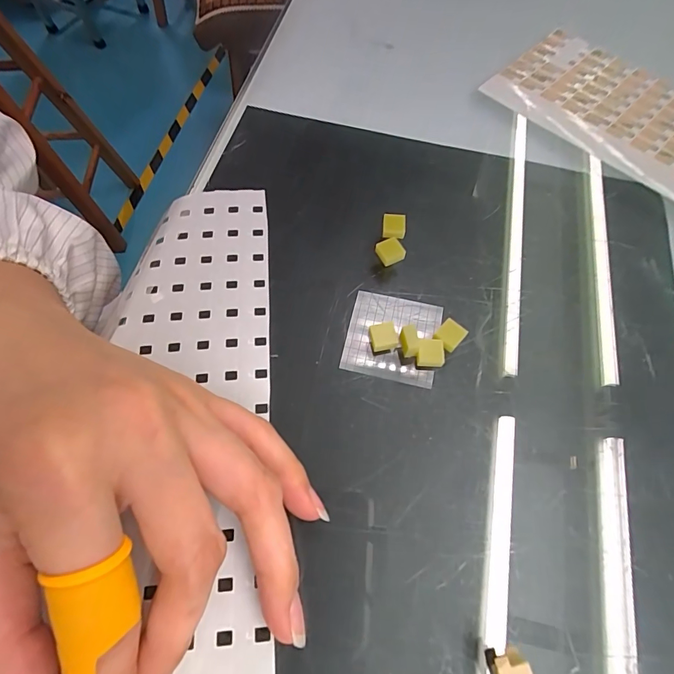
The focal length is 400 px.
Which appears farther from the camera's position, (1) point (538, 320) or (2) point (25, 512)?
(1) point (538, 320)

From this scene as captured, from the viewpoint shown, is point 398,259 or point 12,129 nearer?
point 398,259

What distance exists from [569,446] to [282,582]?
2.871 ft

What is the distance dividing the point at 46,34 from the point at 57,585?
2371 mm

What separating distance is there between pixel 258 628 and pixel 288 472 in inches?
1.89

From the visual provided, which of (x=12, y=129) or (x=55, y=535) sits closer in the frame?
(x=55, y=535)

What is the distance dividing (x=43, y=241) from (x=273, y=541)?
0.204 m

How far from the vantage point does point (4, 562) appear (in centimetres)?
10.6

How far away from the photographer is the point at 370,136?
228 millimetres

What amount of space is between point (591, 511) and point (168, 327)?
34.98 inches

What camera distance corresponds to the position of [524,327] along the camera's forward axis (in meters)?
0.891

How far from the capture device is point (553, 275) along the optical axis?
79.0cm

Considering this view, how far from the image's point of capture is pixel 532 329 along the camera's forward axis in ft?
2.903

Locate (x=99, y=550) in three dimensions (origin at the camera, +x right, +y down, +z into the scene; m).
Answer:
(-0.056, 0.050, 0.092)

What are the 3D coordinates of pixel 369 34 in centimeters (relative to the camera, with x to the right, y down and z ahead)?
(2.3, -21.8, 28.6)

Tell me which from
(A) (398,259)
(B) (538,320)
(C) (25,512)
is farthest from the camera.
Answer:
(B) (538,320)

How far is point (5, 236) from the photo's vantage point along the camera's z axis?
0.196 meters

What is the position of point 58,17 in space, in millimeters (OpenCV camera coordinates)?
(-1132, -1298, 1611)

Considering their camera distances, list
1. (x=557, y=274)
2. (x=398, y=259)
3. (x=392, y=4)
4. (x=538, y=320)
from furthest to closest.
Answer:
(x=538, y=320) > (x=557, y=274) > (x=392, y=4) > (x=398, y=259)

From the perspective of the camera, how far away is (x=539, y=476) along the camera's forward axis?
0.829m

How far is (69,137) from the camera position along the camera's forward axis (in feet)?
3.504

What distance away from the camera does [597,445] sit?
31.15 inches

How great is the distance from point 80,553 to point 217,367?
0.080 meters
